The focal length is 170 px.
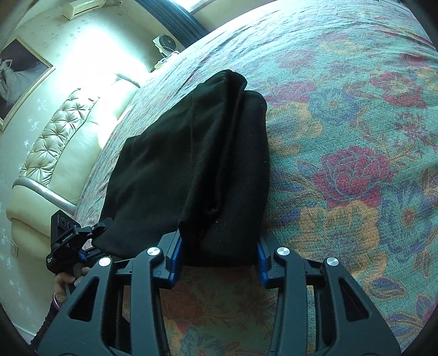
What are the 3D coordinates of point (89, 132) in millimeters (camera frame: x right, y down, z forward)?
(-1053, -350, 1012)

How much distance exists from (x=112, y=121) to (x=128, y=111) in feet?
0.802

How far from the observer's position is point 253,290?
134mm

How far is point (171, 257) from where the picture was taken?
8.2 cm

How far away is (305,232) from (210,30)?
3.052 metres

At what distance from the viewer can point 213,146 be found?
133mm

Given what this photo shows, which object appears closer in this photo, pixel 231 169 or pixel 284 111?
pixel 231 169

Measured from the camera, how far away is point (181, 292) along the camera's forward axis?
0.173m

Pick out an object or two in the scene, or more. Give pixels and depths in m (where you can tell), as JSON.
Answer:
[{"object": "bedspread", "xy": [356, 164], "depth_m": 0.127}, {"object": "pants", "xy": [197, 153]}, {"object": "cream tufted headboard", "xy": [55, 148]}]

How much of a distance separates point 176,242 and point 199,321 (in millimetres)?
133

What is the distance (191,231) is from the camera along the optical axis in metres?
0.107

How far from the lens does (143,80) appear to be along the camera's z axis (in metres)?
1.475

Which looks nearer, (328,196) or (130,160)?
(328,196)

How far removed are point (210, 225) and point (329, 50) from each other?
0.360 m

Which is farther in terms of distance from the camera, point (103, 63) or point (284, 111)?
point (103, 63)

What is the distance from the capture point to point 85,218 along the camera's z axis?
1.925 feet

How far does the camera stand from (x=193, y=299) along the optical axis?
0.160 meters

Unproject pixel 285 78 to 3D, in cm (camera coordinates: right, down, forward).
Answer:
(10.9, -16.7, 24.2)
